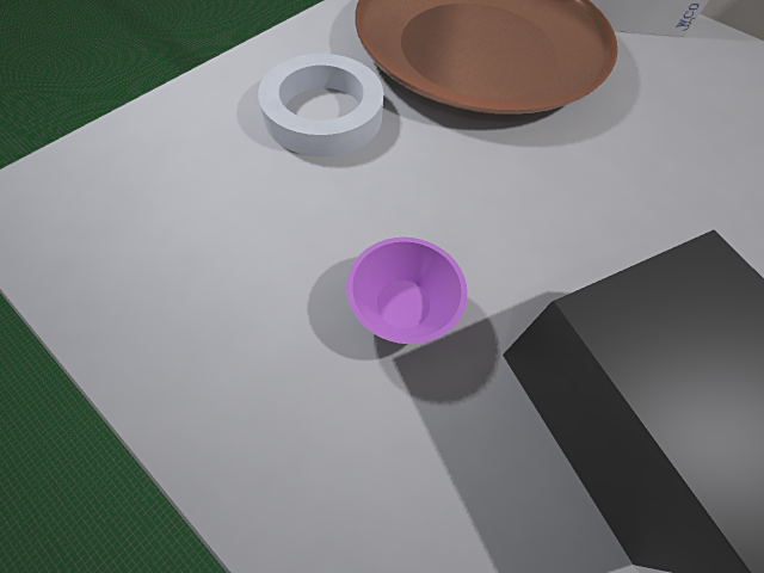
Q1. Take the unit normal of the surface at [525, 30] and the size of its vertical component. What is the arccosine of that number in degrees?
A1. 0 deg

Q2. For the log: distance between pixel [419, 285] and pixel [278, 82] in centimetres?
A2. 23.1 cm

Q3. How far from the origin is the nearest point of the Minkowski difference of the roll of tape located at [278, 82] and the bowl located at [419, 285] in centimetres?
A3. 11.7 cm

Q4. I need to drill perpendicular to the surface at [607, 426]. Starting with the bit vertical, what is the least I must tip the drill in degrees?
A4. 90 deg

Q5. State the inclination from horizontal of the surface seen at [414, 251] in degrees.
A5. 58 deg

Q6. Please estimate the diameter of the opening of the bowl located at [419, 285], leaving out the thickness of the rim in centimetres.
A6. 7.2 cm

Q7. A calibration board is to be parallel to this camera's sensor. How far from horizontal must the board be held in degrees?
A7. 29 deg

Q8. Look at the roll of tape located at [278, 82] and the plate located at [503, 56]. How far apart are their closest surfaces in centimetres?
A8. 0.8 cm

